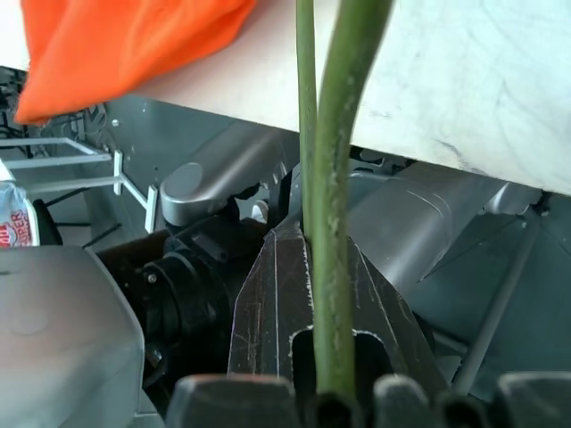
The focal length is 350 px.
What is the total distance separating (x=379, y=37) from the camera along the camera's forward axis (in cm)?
6.3

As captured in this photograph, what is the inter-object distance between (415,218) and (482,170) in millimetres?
229

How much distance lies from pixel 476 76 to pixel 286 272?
0.353 ft

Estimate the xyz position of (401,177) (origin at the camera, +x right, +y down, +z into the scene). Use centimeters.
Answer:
(13.5, -3.9, 39.6)

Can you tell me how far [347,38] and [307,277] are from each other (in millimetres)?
44

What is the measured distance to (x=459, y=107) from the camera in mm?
131

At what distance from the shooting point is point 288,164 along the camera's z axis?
0.54 m

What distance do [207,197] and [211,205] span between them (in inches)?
0.42

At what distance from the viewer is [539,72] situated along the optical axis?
11.3cm

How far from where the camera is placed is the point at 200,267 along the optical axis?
31.6 centimetres

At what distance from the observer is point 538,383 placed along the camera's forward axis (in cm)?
4.8

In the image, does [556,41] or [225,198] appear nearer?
[556,41]

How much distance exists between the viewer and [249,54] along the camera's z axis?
191mm

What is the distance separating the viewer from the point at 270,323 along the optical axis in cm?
6.1

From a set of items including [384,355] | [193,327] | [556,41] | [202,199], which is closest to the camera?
[384,355]

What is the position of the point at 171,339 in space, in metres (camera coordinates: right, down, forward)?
(-0.087, 0.100, 0.278)

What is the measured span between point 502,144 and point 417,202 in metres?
0.24

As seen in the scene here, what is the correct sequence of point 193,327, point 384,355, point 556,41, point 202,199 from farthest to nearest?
point 202,199 > point 193,327 > point 556,41 > point 384,355

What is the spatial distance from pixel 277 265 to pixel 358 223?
28.5 centimetres

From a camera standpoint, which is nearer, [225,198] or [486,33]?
[486,33]

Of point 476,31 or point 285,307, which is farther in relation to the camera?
point 476,31

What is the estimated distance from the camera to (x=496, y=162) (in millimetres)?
125

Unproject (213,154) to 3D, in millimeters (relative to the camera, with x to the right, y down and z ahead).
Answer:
(-93, -80, 486)
